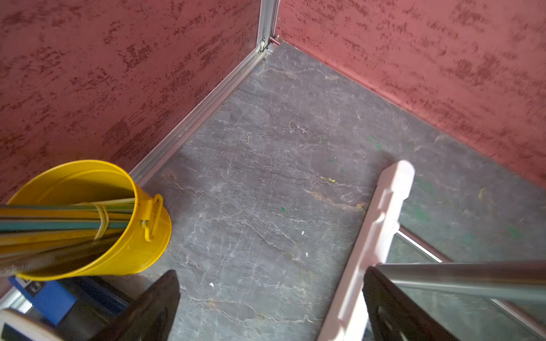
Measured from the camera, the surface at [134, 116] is 28.9 centimeters away.
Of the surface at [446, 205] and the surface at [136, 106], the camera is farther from the surface at [446, 205].
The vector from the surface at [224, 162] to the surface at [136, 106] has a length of 14.8 centimeters.
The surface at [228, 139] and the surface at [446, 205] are 42.8 centimeters apart.
